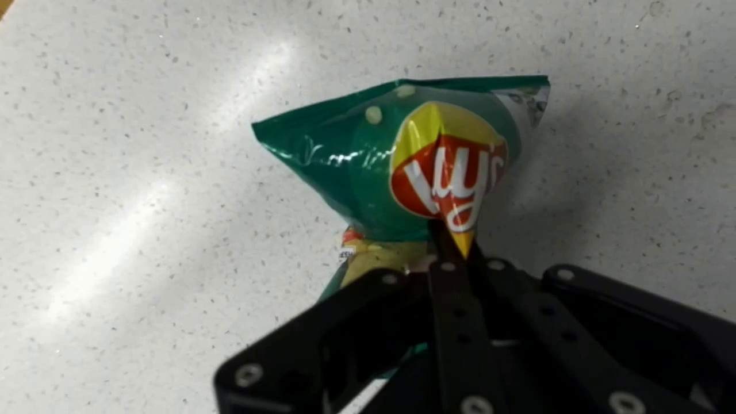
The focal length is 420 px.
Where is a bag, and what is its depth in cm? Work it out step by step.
Location: (351, 167)
Opposite edges: (400, 80), (405, 242)
Apparent span = sqrt((405 - 400)**2 + (242 - 80)**2) = 162 px
Actual span ~ 5.8 cm
Distance from the camera = focal length * actual span / apparent span = 420 * 5.8 / 162 = 15.0 cm
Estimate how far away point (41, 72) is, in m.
0.219
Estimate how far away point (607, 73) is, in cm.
20.7
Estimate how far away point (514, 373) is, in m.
0.088
